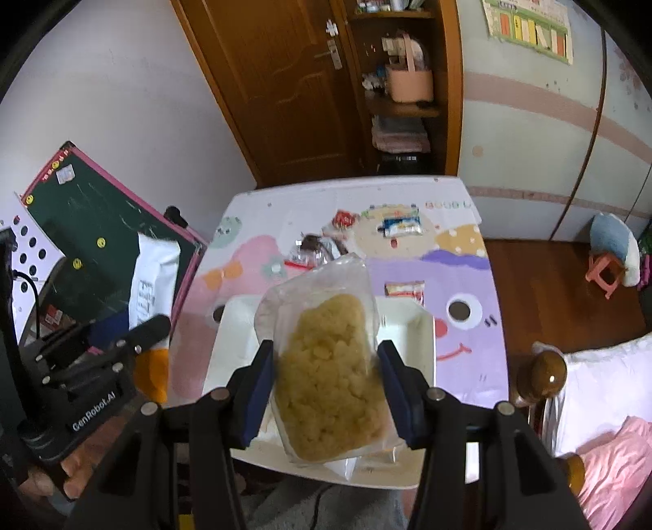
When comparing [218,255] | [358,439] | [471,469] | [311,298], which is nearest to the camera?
[358,439]

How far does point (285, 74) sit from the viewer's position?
3.445 ft

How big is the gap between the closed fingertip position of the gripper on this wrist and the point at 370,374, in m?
0.029

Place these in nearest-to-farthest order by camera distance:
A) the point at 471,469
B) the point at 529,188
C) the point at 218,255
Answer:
the point at 471,469 < the point at 218,255 < the point at 529,188

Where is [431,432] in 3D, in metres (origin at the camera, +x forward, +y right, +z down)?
(0.062, 0.033, 0.047)

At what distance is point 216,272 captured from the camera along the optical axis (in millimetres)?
546

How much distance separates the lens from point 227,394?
7.6 cm

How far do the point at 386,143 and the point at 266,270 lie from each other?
3.053 feet

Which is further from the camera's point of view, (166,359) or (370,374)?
(166,359)

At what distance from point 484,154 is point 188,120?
4.765ft

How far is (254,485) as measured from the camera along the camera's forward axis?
0.678 m

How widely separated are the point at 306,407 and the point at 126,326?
0.531ft

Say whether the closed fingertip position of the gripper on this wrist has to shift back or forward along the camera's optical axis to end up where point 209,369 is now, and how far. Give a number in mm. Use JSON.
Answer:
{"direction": "forward", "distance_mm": 193}

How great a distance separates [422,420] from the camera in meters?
0.067

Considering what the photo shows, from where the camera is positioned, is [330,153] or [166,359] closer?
[166,359]

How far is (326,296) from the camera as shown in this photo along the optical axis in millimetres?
134

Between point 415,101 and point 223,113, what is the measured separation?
119.6cm

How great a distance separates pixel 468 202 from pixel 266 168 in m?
1.554

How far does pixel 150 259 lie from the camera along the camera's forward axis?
0.486 feet

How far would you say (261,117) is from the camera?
4.295 feet

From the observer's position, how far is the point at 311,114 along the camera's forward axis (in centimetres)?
128.5

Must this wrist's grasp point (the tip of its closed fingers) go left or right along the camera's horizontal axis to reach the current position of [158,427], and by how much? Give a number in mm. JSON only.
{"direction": "left", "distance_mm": 54}

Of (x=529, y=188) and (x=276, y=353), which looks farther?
(x=529, y=188)

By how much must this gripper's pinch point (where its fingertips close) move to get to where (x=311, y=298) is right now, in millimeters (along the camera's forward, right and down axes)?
(5, -10, -27)

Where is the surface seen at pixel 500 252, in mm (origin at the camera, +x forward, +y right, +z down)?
(1110, 940, -153)

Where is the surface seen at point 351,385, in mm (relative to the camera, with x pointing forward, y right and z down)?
(106, 11, 48)

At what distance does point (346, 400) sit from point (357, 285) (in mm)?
64
